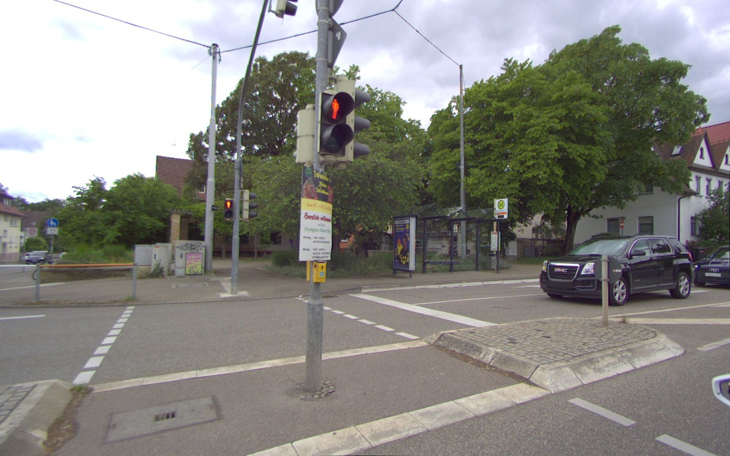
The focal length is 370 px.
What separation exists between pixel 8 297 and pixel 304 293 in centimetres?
806

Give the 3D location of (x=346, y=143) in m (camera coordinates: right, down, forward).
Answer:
(-0.21, -0.83, 3.68)

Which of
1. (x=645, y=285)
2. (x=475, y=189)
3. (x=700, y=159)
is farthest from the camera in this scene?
(x=700, y=159)

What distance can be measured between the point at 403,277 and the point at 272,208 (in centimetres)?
566

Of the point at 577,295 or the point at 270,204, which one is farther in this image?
the point at 270,204

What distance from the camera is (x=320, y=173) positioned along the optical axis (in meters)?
3.78

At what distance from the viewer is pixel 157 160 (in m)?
43.3

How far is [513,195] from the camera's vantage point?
20.3 m

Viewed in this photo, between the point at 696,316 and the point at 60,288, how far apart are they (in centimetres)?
1663

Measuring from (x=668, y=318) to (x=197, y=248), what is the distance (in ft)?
51.6

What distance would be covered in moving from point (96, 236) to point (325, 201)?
76.1ft

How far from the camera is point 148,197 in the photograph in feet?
79.1

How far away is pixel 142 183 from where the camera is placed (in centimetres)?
2470

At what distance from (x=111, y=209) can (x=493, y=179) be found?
72.7ft

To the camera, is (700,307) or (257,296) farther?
(257,296)

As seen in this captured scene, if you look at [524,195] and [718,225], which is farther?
[718,225]

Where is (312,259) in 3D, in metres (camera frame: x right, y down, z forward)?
(-0.53, 0.26, 3.56)

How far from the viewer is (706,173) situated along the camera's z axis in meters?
30.9

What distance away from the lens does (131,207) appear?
23.1m

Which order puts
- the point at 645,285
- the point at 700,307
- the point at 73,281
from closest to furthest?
the point at 700,307 < the point at 645,285 < the point at 73,281

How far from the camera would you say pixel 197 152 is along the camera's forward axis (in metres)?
28.8

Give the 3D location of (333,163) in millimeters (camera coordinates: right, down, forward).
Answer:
(-339, -641, 3705)

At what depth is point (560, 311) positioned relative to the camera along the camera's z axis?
7.58m
